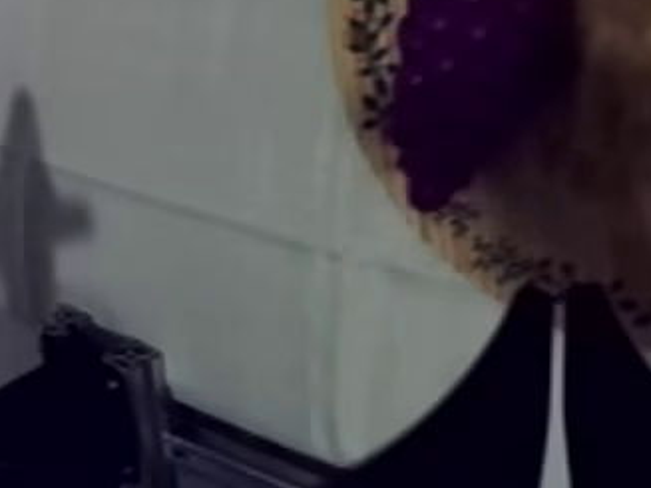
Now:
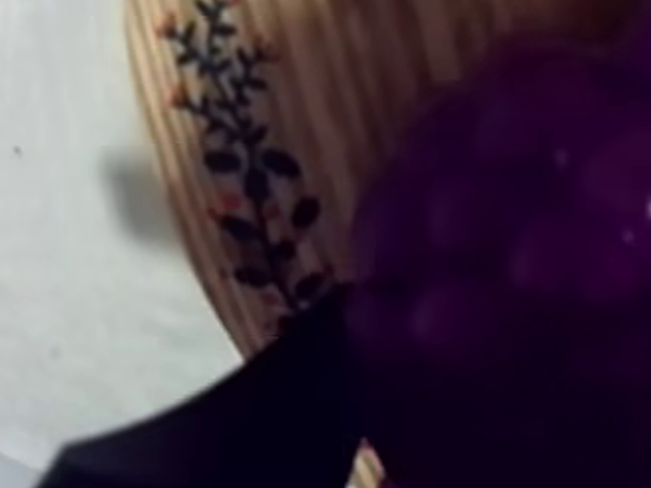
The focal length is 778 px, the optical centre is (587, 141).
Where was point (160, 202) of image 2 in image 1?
[320, 20]
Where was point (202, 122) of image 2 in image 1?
out of view
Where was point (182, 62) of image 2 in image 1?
out of view
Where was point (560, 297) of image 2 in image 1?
out of view
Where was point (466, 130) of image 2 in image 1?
out of view
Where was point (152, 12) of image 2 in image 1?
out of view
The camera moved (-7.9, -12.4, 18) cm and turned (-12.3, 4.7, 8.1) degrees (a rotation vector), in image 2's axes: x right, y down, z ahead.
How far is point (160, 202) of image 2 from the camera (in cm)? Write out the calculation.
In image 1: (320, 20)
Lens distortion: too large to triangulate
Estimated depth ≈ 14.6 cm
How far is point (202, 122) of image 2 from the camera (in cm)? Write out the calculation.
In image 1: out of view, so can't triangulate
Estimated depth ≈ 12.9 cm
